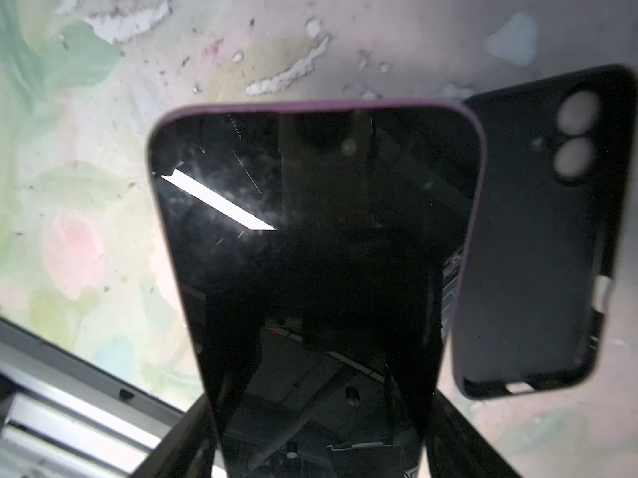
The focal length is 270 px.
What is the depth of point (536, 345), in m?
0.154
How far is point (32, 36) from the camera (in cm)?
11.3
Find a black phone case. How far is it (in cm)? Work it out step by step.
Pixel: (542, 234)
Edges: (534, 390), (553, 78)
Size in pixels = √((553 - 534)² + (390 - 78)²) = 313 px
Actual size ≈ 15.8 cm
Depth = focal length · actual size / size in pixels = 270 · 15.8 / 313 = 13.6 cm
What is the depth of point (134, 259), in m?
0.141
